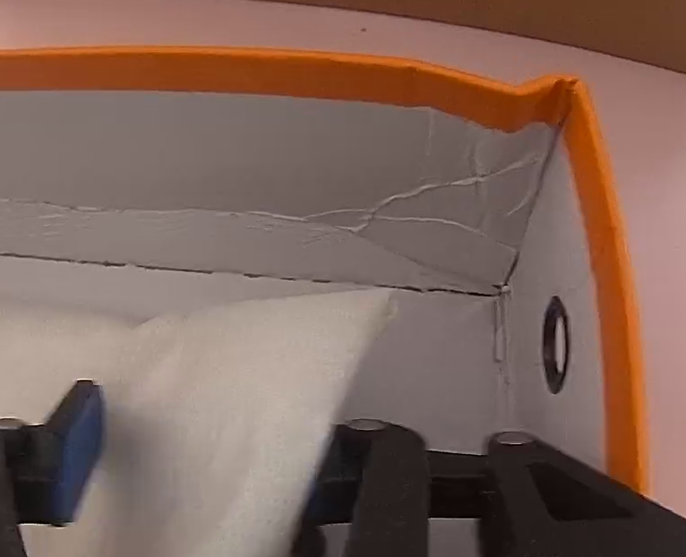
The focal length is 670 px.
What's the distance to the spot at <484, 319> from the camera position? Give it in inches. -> 8.4 inches
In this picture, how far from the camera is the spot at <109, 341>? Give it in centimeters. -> 20.4 centimeters
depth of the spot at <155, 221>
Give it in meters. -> 0.172 meters
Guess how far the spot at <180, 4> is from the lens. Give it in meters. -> 0.281 meters
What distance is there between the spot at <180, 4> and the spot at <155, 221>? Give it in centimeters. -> 15.6 centimeters
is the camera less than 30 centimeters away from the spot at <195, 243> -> yep
